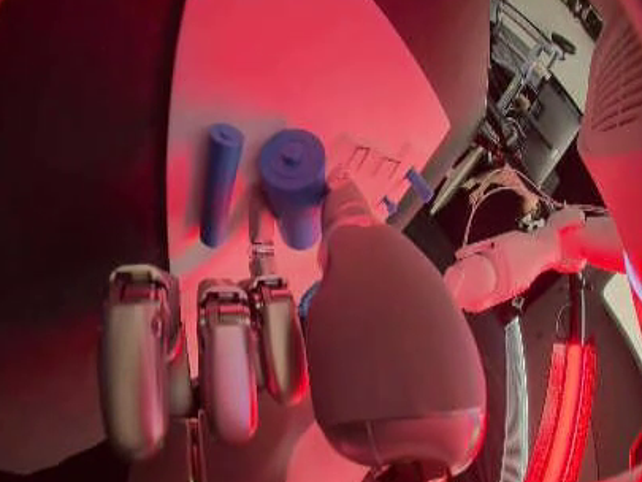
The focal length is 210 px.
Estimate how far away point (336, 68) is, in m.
0.095
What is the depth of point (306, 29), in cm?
7.1
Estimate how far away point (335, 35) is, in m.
0.080
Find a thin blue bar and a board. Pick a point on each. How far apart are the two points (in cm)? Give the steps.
Thin blue bar: pixel (222, 181), depth ~ 8.0 cm
Board: pixel (298, 54), depth ~ 7.8 cm
Offset across the image ~ 5.6 cm
Depth offset = 8.0 - 7.8 = 0.2 cm
Distance = sqrt(offset across the image**2 + depth offset**2) = sqrt(5.6**2 + 0.2**2) = 5.6 cm
